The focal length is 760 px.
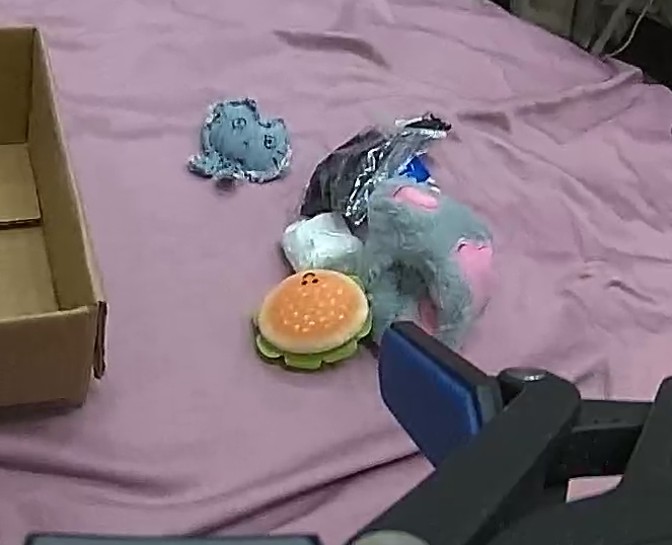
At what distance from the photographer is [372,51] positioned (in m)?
0.628

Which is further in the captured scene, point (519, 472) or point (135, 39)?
point (135, 39)

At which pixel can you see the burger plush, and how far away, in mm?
(313, 320), 409 mm

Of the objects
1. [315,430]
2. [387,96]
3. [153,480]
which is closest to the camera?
[153,480]

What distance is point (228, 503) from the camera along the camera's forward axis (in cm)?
35.5

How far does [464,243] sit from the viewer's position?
0.416 m

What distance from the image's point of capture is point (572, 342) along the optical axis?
1.661ft

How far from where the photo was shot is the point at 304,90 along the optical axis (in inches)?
22.72

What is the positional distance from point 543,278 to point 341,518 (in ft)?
0.810

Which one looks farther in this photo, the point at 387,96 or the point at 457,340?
the point at 387,96

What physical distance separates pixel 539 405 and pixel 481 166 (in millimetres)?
509

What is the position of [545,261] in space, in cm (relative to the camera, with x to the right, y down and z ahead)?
(15.6, -0.4, 54.4)

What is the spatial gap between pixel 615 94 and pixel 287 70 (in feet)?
1.227

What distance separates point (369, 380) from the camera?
429 mm

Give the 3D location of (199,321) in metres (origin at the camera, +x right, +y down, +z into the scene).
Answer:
(-0.077, 0.028, 0.423)

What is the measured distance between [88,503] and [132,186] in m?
0.214

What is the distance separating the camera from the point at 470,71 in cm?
66.7

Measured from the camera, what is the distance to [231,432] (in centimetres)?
38.6
